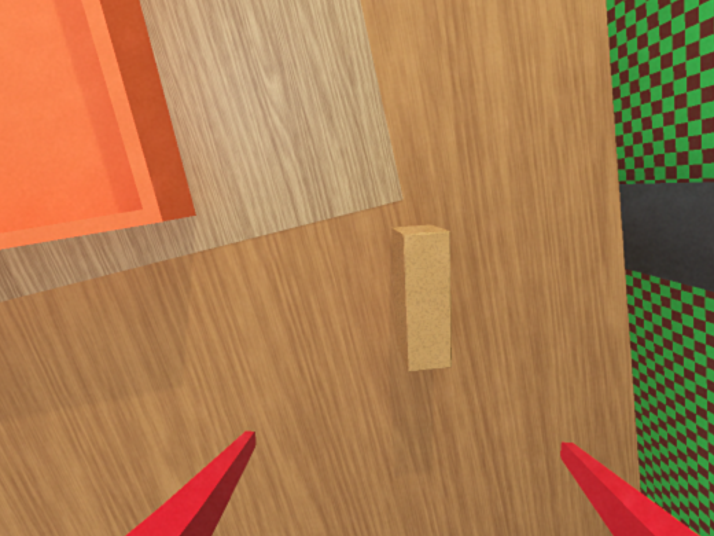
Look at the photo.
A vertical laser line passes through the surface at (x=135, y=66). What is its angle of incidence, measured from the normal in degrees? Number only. 90
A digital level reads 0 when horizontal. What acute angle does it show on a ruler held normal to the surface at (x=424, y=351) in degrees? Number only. 90
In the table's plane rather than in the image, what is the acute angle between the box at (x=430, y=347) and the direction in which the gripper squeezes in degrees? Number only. 86
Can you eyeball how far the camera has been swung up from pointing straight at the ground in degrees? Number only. 12
